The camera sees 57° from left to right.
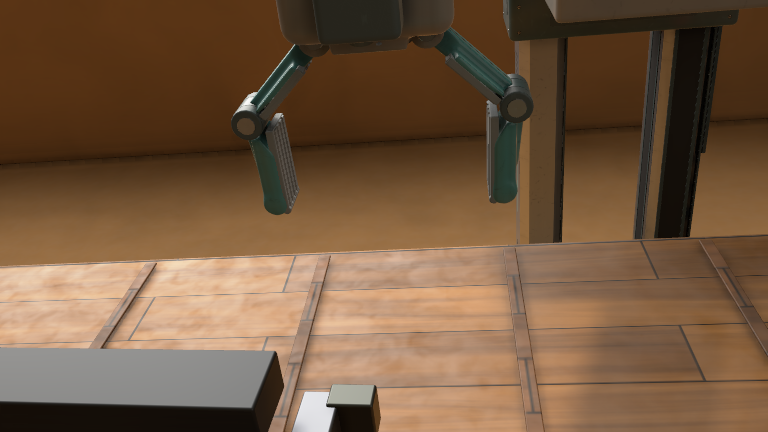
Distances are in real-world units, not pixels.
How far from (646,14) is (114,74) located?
250.7cm

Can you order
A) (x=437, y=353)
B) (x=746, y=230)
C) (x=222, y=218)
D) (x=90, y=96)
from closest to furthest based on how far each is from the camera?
1. (x=437, y=353)
2. (x=746, y=230)
3. (x=222, y=218)
4. (x=90, y=96)

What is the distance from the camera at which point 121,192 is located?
2818 millimetres

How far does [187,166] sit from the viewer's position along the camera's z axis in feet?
9.783

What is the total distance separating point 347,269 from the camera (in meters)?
0.843

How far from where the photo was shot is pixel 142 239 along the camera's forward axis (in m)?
2.459

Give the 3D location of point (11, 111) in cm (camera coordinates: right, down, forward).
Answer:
(-162.9, -45.7, 306.7)

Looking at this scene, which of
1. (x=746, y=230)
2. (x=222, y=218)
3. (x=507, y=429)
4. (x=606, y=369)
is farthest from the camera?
(x=222, y=218)

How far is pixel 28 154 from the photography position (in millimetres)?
3166

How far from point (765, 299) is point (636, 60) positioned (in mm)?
2227

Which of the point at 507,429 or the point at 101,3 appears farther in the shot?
the point at 101,3

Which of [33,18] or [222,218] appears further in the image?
[33,18]

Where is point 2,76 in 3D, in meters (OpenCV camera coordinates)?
(-1.626, -0.595, 2.988)

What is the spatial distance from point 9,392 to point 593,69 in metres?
2.675

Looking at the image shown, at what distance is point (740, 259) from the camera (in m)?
0.782

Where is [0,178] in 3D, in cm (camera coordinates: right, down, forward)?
(-167.9, -16.4, 306.9)

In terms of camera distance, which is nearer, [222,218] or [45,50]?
[222,218]

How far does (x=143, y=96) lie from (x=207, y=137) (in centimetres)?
31.2

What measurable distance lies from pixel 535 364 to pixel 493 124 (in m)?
0.410

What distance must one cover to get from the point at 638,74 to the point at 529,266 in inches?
87.46

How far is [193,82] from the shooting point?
2935 mm

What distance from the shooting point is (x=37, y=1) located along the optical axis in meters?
2.816

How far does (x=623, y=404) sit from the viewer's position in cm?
61.2
